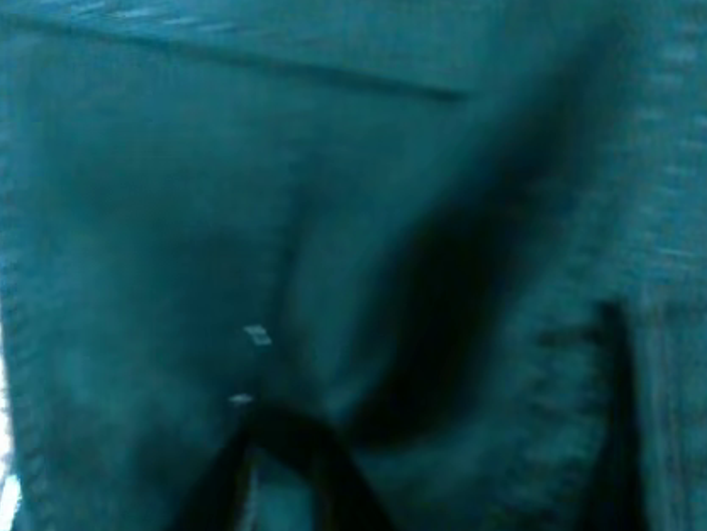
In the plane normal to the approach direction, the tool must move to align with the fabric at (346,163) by 0.01 m to the right and 0.04 m up.
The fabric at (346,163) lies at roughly 0.11 m from the camera.
